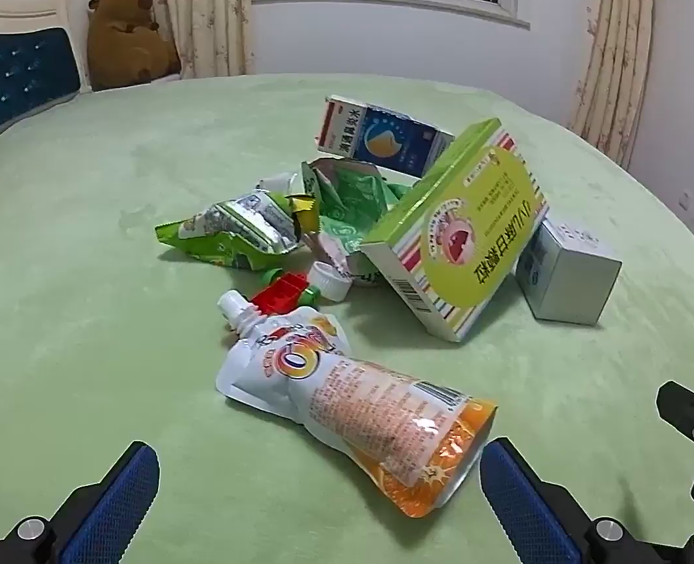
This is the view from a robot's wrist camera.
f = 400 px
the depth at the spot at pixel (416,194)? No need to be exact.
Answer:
About 0.23 metres.
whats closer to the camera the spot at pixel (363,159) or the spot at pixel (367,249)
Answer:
That would be the spot at pixel (367,249).
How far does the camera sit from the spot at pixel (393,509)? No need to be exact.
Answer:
0.16 metres or so.
